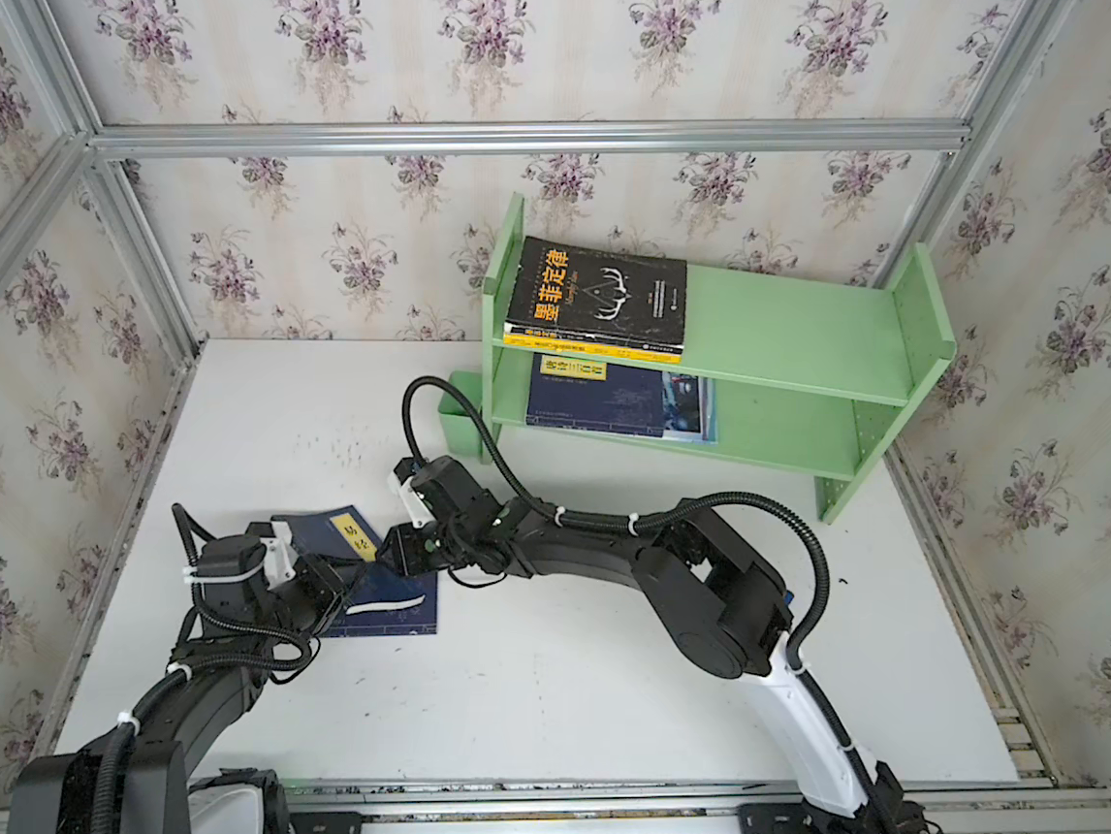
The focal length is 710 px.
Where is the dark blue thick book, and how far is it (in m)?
(610, 396), 0.977 m
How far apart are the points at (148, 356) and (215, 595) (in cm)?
62.3
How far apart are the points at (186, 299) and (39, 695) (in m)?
0.638
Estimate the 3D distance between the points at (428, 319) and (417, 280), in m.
0.079
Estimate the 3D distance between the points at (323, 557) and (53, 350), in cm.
45.8
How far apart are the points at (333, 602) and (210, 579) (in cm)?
14.4
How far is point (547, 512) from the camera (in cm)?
70.8
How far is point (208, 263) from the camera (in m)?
1.172
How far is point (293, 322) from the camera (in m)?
1.246
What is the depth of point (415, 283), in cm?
117.8
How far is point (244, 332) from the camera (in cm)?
125.0
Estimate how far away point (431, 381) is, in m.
0.790
